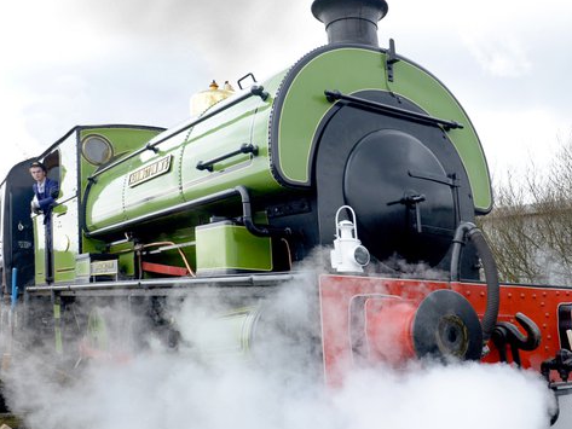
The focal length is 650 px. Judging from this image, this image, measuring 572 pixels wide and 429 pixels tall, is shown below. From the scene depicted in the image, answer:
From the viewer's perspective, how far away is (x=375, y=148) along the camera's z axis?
3.71 metres

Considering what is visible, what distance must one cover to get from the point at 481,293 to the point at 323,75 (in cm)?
150

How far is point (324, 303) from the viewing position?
9.47 feet

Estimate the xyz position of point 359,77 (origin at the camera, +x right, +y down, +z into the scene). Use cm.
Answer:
(44, -82, 388)

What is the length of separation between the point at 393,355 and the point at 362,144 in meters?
1.26

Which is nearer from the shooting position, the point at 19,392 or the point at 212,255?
the point at 212,255

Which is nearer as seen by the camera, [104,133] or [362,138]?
[362,138]

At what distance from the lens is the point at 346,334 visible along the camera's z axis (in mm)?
2946

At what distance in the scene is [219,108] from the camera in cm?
416

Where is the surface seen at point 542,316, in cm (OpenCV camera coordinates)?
(147, 58, 372)

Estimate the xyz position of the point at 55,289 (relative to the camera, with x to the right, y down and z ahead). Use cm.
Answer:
(-205, 66, 570)

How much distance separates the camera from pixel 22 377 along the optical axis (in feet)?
20.5

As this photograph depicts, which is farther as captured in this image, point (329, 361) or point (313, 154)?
point (313, 154)

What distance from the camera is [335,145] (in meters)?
3.57

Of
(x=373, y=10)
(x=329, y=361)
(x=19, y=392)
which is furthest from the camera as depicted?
(x=19, y=392)

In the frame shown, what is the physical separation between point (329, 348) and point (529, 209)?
9957mm

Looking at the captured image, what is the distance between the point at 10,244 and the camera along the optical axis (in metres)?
6.95

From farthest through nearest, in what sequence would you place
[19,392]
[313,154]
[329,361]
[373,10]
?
[19,392], [373,10], [313,154], [329,361]

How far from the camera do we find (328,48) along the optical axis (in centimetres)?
371

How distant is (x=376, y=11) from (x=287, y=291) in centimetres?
212

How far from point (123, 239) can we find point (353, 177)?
2.53 metres

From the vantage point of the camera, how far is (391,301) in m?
3.10

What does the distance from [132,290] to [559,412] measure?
2.73m
